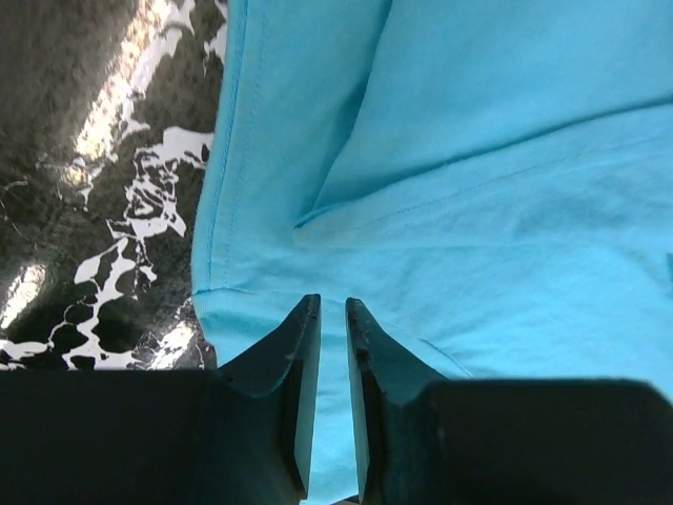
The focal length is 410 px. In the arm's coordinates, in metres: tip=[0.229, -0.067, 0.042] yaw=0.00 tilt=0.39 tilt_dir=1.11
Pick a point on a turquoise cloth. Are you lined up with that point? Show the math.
Turquoise cloth: pixel (454, 165)
Going straight down, the gripper lands at: (320, 263)
Gap right in the image ≈ 0.051 m
Gap up in the image ≈ 0.044 m
Image right, in the arm's axes = (cos(yaw), sin(yaw)) = (cos(0.00), sin(0.00)) = (1.000, 0.000)
Image up, in the arm's axes = (-sin(yaw), cos(yaw)) = (0.000, 1.000)
Move = gap right * image right + gap up * image up = 0.051 * (1.000, 0.000) + 0.044 * (0.000, 1.000) = (0.051, 0.044) m
Target = tip + move = (0.229, -0.067) + (0.051, 0.044) = (0.280, -0.023) m
Length of the move = sqrt(0.051^2 + 0.044^2) = 0.067 m
Lined up (within 0.02 m)? 0.067 >= 0.02, so no
